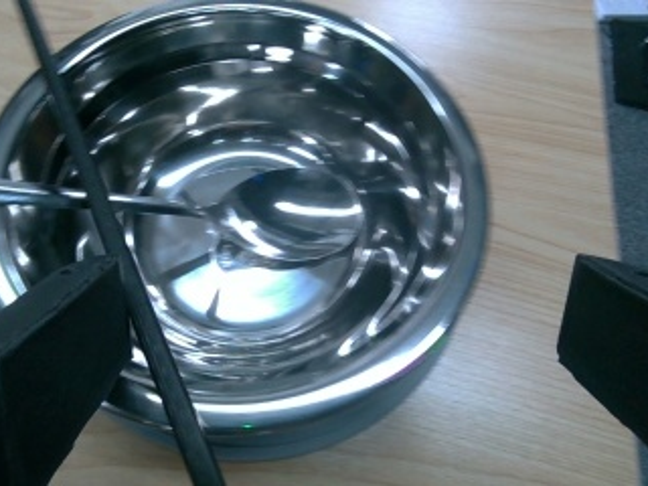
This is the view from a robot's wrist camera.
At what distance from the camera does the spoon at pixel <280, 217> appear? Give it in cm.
14.9 cm.
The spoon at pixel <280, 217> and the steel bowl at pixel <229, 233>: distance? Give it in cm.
1.9 cm.
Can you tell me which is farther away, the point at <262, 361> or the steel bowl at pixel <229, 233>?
The steel bowl at pixel <229, 233>.
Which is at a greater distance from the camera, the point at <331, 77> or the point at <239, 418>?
The point at <331, 77>.
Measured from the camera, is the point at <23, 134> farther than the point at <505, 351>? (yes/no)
No.
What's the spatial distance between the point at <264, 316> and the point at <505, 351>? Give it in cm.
8.5 cm.
